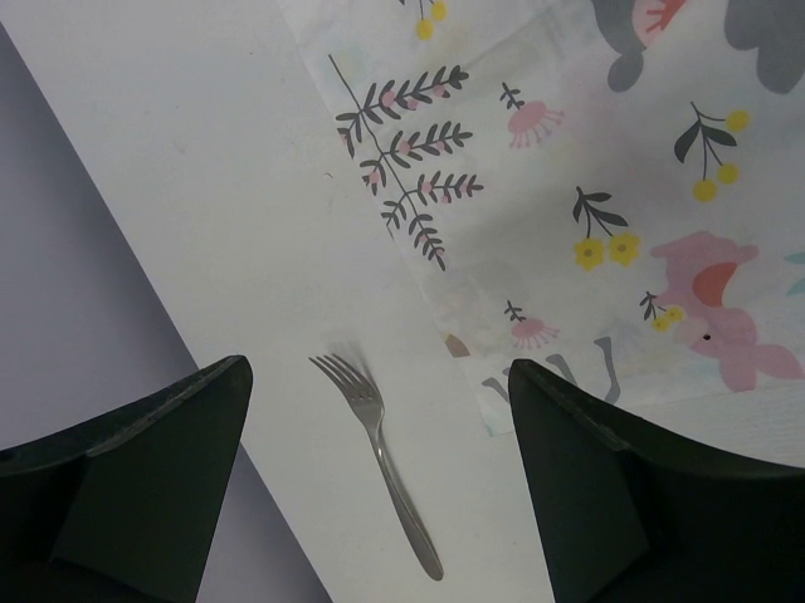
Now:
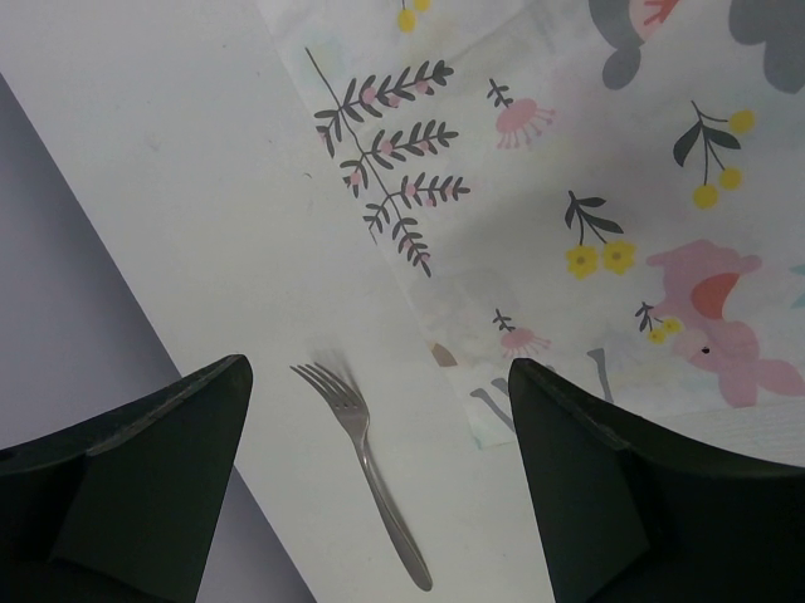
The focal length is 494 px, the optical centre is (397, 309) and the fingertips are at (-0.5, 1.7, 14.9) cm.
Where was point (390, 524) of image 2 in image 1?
[402, 513]
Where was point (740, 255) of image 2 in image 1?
[738, 245]
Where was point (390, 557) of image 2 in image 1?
[402, 546]
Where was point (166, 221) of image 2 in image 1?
[190, 221]
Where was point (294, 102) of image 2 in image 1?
[317, 106]
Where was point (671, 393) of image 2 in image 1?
[674, 379]
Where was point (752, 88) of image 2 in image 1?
[747, 90]
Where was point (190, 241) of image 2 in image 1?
[213, 240]
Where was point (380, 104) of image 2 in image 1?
[399, 107]
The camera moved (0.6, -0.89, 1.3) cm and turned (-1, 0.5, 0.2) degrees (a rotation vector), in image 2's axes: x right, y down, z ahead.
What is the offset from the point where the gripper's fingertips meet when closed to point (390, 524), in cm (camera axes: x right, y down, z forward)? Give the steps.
In image 1: (402, 513)
Lens distortion: small
Without the rotation = (402, 513) rotated by (1, -0.5, -0.2) degrees = (398, 503)
Parallax in y = 503 - 524 = -21 px
Pixels from centre = 503 - 309 = 194 px
Depth = (focal length * move down - pixels from centre * move ahead) / parallax = (494 * (-0.89) - 194 * 1.3) / (-21) = (-439.66 - 252.2) / (-21) = -691.86 / (-21) = 32.9 cm
Right of the camera = (x - centre x) * depth / focal length = (390 - 397) * 32.9 / 494 = -0.5 cm
Down from the camera = (y - centre y) * depth / focal length = (524 - 309) * 32.9 / 494 = 14.3 cm
Offset = (right, down, depth) - fingertips = (-0.5, 14.3, 32.9) - (-0.5, 1.7, 14.9) = (0.0, 12.6, 18.0) cm
Is that point where the fingertips would close? no
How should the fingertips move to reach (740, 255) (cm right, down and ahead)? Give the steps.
In image 1: (738, 245)
Lens distortion: small
Without the rotation = (738, 245) rotated by (1, -0.5, -0.2) degrees = (732, 235)
Parallax in y = 235 - 255 = -20 px
Pixels from centre = 235 - 309 = -74 px
Depth = (focal length * move down - pixels from centre * move ahead) / parallax = (494 * (-0.89) - (-74) * 1.3) / (-20) = (-439.66 - (-96.2)) / (-20) = -343.46 / (-20) = 17.2 cm
Right of the camera ~ 12.1 cm
Down from the camera ~ -1.9 cm
Offset = (right, down, depth) - fingertips = (12.1, -1.9, 17.2) - (-0.5, 1.7, 14.9) = (12.6, -3.6, 2.3) cm
Is that point where the fingertips would close? no
